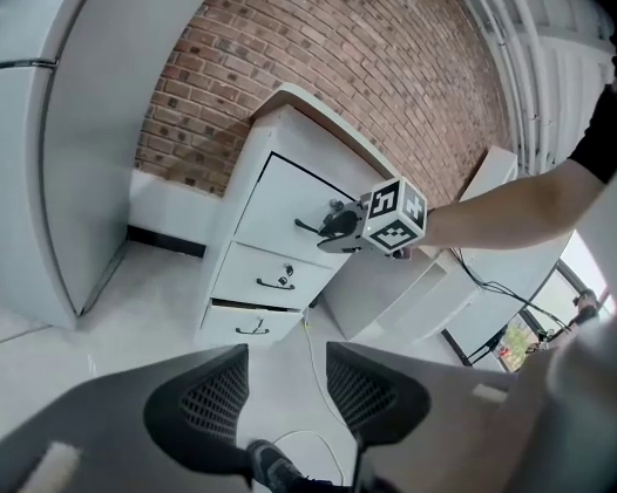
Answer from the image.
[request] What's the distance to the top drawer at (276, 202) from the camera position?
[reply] 32.5 centimeters
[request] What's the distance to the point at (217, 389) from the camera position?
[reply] 6.0 centimeters
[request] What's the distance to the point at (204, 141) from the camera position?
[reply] 62.3 centimeters
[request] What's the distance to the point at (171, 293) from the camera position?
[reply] 60.6 centimeters
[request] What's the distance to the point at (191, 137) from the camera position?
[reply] 59.2 centimeters
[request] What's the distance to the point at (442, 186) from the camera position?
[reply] 132.8 centimeters
